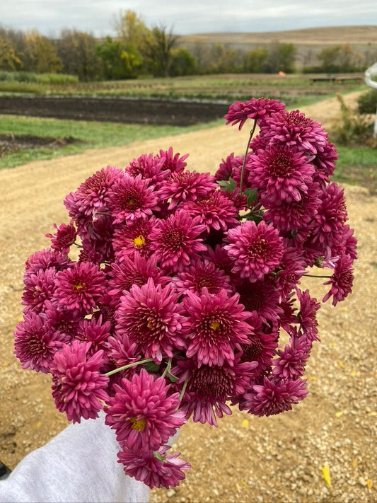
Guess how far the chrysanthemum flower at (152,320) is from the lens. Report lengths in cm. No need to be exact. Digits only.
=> 54
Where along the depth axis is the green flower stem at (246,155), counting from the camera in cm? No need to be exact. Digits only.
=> 64
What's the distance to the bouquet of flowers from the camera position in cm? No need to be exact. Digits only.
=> 57
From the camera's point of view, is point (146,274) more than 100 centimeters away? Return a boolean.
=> false
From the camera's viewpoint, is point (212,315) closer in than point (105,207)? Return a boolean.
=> true
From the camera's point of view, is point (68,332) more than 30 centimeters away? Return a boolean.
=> true
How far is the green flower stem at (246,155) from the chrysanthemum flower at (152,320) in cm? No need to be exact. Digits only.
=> 20
